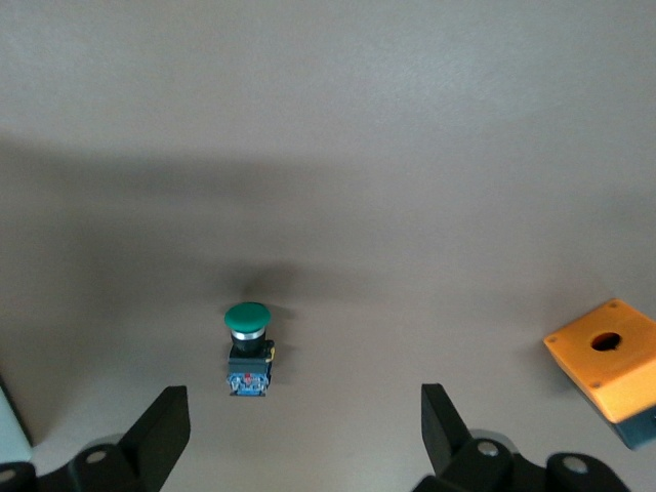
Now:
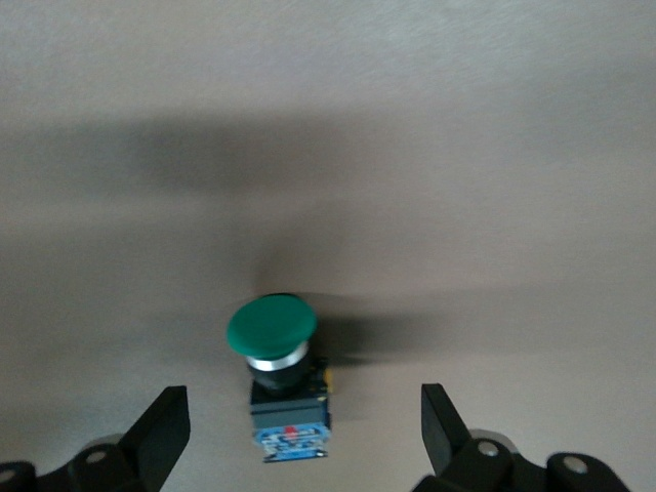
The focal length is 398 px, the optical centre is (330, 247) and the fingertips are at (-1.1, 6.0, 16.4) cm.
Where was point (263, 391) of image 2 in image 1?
[237, 351]
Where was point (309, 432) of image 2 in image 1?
[257, 379]
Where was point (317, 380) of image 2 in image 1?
[266, 351]
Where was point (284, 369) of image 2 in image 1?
[250, 340]
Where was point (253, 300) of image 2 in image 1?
[239, 304]
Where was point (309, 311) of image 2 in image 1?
[268, 312]
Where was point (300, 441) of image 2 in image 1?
[252, 384]
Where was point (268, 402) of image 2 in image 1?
[238, 357]
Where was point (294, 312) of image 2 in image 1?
[260, 312]
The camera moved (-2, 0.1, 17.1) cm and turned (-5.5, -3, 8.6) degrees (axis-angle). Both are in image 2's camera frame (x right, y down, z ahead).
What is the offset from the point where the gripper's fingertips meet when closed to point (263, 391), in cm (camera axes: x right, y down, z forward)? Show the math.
Same point in image 1: (237, 351)
Lens distortion: small
Corrected for the turn = (237, 351) rotated by (5.5, 3, -8.6) degrees = (274, 321)
Disparity in y = 321 - 391 = -70 px
Pixels from centre = 321 - 247 = 74 px
Depth = (focal length * move down - pixels from centre * move ahead) / disparity = (398 * 0.1 - 74 * 17.1) / (-70) = (39.8 - 1265.4) / (-70) = -1225.6 / (-70) = 17.5 cm
Right of the camera = (x - centre x) * depth / focal length = (263 - 330) * 17.5 / 398 = -2.9 cm
Down from the camera = (y - centre y) * depth / focal length = (391 - 247) * 17.5 / 398 = 6.3 cm
Offset = (right, down, depth) - fingertips = (-2.9, 6.3, 17.5) - (-1.1, 6.0, 16.4) = (-1.8, 0.3, 1.1) cm
Between the fingers? maybe
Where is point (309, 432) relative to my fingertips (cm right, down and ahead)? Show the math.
Same point in image 1: (257, 379)
Lens distortion: small
Corrected for the turn = (257, 379) rotated by (5.5, 3, -8.6) degrees = (297, 345)
Disparity in y = 345 - 432 = -87 px
Pixels from centre = 345 - 247 = 98 px
Depth = (focal length * move down - pixels from centre * move ahead) / disparity = (398 * 0.1 - 98 * 17.1) / (-87) = (39.8 - 1675.8) / (-87) = -1636 / (-87) = 18.8 cm
Right of the camera = (x - centre x) * depth / focal length = (309 - 330) * 18.8 / 398 = -1.0 cm
Down from the camera = (y - centre y) * depth / focal length = (432 - 247) * 18.8 / 398 = 8.7 cm
Offset = (right, down, depth) - fingertips = (-1.0, 8.7, 18.8) - (-1.1, 6.0, 16.4) = (0.1, 2.7, 2.4) cm
Between the fingers? no
